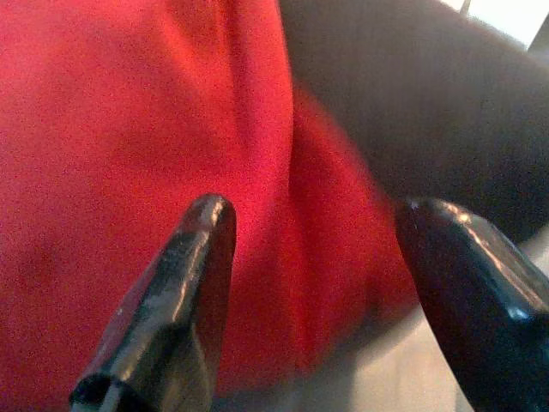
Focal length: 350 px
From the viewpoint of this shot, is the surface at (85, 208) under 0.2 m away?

Yep.

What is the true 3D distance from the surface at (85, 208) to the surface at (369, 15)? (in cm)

Approximately 24.6 cm.

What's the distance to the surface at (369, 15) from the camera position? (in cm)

Approximately 25.6 cm.

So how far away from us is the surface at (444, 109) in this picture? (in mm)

Approximately 198 mm.

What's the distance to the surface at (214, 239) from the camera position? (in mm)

Approximately 74 mm.

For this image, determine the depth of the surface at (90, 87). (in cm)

Approximately 11.9 cm.

